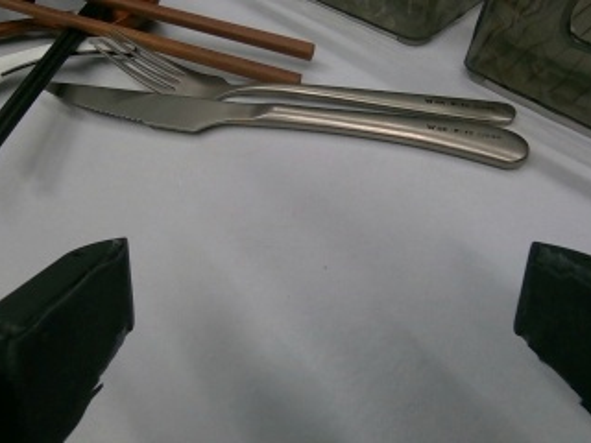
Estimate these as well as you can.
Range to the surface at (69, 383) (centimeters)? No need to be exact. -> About 6 cm
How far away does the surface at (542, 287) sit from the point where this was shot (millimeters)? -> About 79 mm
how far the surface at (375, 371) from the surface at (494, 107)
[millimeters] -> About 123 mm
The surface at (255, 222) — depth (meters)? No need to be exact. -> About 0.15 m
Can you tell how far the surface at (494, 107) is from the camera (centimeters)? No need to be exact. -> About 17 cm
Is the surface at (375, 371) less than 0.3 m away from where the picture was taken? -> Yes
